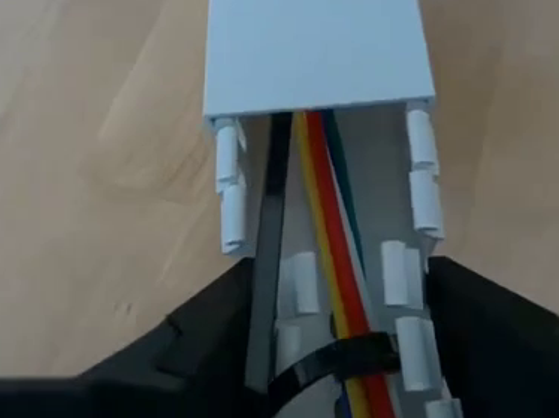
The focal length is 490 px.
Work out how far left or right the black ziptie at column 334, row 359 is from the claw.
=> left 0.2 in
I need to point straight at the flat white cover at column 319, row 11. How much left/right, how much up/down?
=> left 0.3 in, then up 2.2 in
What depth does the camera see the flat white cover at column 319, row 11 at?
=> 4.0 in
